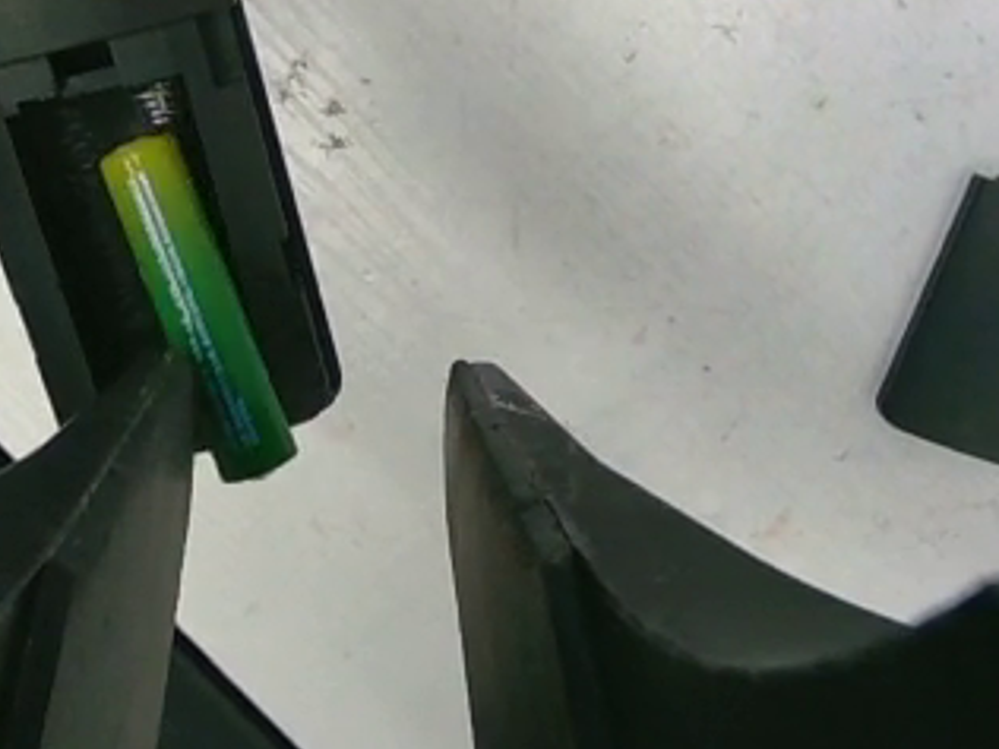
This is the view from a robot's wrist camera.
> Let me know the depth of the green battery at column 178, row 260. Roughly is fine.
15 cm.
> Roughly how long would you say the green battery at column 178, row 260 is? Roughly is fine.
4 cm.
